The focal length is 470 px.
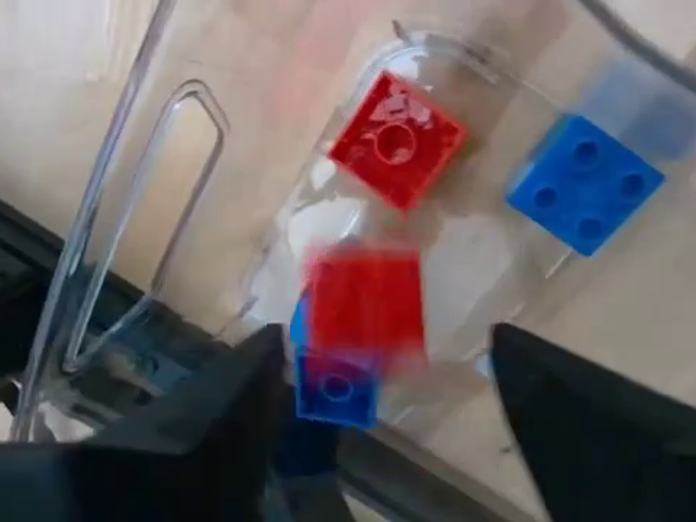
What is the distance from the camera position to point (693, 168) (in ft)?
0.50

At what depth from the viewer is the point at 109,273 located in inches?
8.61

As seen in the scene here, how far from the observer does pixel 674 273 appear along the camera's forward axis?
165mm

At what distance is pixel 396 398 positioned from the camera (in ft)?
0.68

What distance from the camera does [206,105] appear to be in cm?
18.1

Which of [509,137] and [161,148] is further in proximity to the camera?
[161,148]

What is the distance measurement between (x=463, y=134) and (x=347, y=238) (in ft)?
0.21

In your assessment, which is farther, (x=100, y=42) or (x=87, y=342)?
(x=87, y=342)

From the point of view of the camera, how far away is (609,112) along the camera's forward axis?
0.15m

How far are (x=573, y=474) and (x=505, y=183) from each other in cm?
11.3

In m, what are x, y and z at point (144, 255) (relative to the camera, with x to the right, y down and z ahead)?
(-0.093, -0.002, 0.213)

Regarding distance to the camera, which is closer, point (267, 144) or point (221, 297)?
point (267, 144)

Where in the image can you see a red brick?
(366, 302)

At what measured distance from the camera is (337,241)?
0.617 feet

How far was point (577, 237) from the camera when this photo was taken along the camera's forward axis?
0.14m

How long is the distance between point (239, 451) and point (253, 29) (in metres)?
0.15

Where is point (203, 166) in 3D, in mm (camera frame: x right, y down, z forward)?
(-59, -39, 190)

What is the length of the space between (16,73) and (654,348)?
0.913 ft
